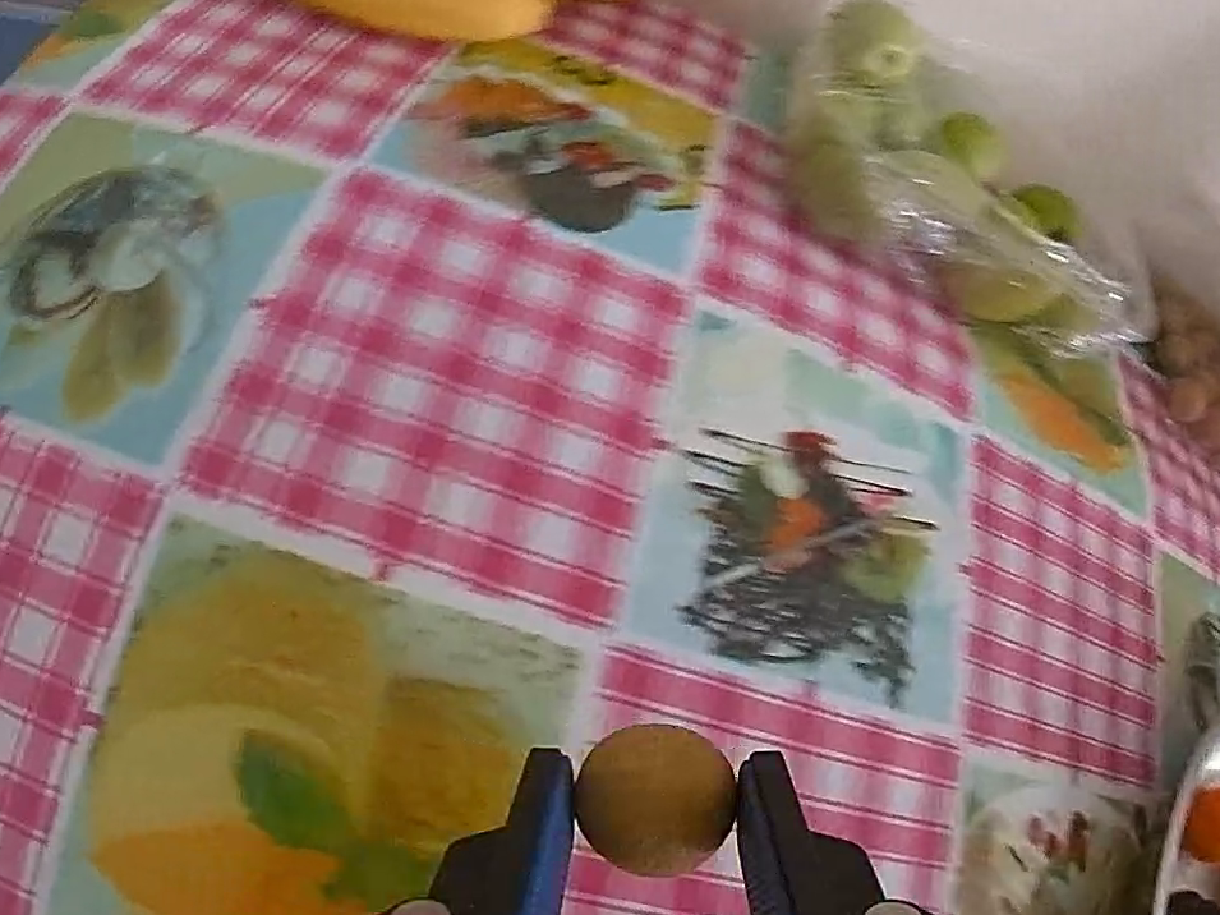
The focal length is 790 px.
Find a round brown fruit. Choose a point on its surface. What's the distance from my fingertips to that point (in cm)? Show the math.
Where the fingertips would meet: at (644, 768), depth ~ 13.1 cm
Round brown fruit: at (657, 792), depth ~ 11.2 cm
Ahead = object depth - fingertip depth = 11.2 - 13.1 = -1.9 cm
Right of the fingertips ~ 0.2 cm
Down from the fingertips ~ -0.1 cm
Distance = sqrt(ahead**2 + right**2 + down**2) = sqrt((-1.9)**2 + 0.2**2 + (-0.1)**2) = 1.9 cm
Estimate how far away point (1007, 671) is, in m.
0.258
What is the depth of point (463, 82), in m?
0.260
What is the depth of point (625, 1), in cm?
32.0
